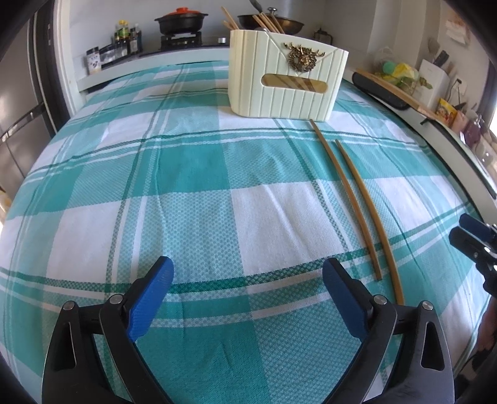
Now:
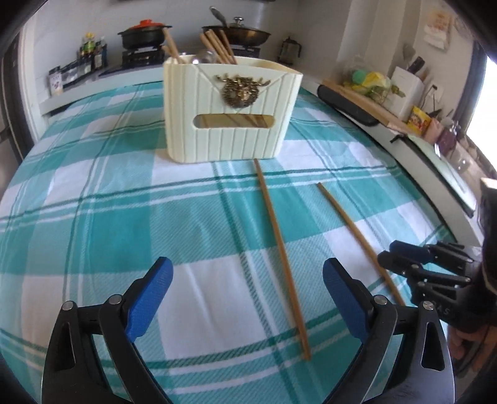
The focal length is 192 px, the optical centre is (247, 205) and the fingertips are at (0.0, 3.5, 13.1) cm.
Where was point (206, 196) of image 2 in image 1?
[274, 139]
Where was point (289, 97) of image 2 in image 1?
[339, 69]
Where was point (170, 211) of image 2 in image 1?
[242, 147]
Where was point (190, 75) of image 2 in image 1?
[262, 40]
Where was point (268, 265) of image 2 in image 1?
[336, 194]
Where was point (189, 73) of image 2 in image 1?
[261, 38]
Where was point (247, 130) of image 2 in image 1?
[305, 93]
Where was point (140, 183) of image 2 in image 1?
[208, 128]
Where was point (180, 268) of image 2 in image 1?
[259, 187]
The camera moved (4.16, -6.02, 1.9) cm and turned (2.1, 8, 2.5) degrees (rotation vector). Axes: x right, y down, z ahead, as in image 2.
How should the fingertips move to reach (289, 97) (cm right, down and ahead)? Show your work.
In image 1: (339, 69)
Lens distortion: too large to triangulate
Estimated depth ≈ 19.7 cm
Right of the camera ≈ 5.0 cm
Down from the camera ≈ -12.8 cm
Offset = (right, down, depth) - fingertips = (5.0, -12.8, 19.7) - (0.0, 3.5, 13.1) = (5.0, -16.3, 6.6) cm
Would the fingertips close on that exact spot? no
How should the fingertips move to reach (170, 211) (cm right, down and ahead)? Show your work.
In image 1: (242, 147)
Lens distortion: small
Without the rotation = (242, 147) rotated by (-2.1, -8, -2.5) degrees = (213, 155)
Shift in y = 155 - 211 = -56 px
Pixels from centre = 155 - 205 = -50 px
Depth = (focal length · move down - pixels from centre · move ahead) / shift = (192 · (-6.02) - (-50) · 1.9) / (-56) = (-1155.84 - (-95)) / (-56) = -1060.84 / (-56) = 18.9 cm
Right of the camera ≈ -8.0 cm
Down from the camera ≈ 0.5 cm
Offset = (right, down, depth) - fingertips = (-8.0, 0.5, 18.9) - (0.0, 3.5, 13.1) = (-8.0, -3.0, 5.8) cm
Would the fingertips close on that exact spot? no
